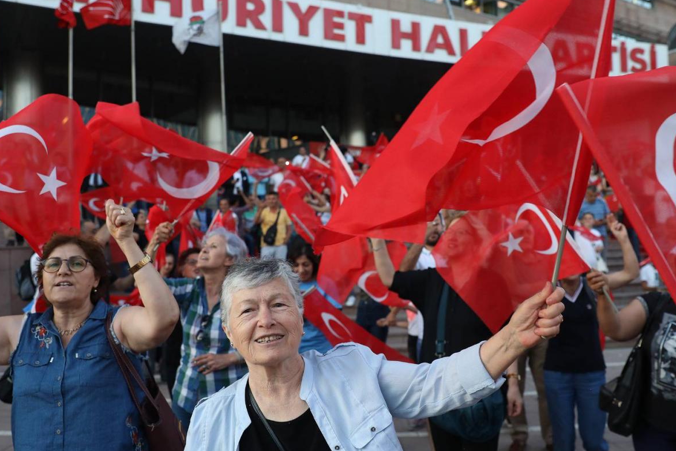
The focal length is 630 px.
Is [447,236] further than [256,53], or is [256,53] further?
[256,53]

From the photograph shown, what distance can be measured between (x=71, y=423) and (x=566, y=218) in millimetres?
2052

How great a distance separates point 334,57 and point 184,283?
17282 mm

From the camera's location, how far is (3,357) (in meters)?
2.75

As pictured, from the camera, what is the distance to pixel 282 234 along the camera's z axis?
442 inches

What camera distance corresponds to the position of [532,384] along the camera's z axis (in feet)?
27.1

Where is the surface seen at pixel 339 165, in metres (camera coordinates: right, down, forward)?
(0.01, -0.45, 4.71)

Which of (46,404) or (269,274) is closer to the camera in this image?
(269,274)

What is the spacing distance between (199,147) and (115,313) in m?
2.50

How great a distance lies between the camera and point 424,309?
4.13m

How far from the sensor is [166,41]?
18711 millimetres

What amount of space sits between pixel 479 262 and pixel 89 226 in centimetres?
629

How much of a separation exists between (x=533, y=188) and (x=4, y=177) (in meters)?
3.11

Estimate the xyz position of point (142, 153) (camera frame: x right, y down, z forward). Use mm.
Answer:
(-1654, -615, 5372)

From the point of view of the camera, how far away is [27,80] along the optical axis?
19255mm

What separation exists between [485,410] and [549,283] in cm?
184

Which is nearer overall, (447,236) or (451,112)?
(451,112)

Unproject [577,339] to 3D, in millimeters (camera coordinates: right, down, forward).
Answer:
(1750, 837, 4646)

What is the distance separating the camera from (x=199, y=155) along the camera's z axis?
5.06m

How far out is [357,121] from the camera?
26391 millimetres

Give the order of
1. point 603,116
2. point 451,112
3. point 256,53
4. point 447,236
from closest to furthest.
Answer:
point 603,116
point 451,112
point 447,236
point 256,53

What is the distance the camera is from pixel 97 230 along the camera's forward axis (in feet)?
22.7

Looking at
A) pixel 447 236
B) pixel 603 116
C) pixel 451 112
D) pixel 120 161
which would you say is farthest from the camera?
pixel 120 161
